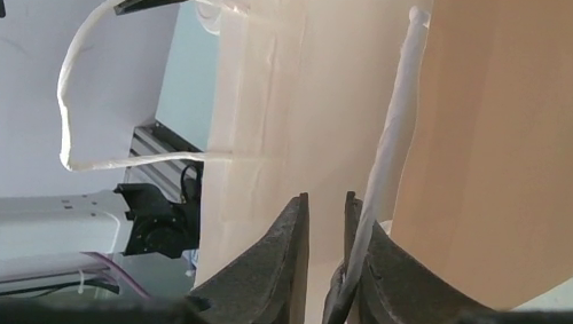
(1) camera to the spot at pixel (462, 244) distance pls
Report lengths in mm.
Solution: 229mm.
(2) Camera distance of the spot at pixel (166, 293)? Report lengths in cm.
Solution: 82.2cm.
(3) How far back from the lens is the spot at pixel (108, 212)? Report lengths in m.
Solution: 0.583m.
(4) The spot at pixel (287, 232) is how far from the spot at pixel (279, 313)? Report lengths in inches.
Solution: 1.6in.
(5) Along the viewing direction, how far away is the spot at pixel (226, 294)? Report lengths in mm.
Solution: 79mm.
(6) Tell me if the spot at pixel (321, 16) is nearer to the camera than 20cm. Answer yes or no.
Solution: No.
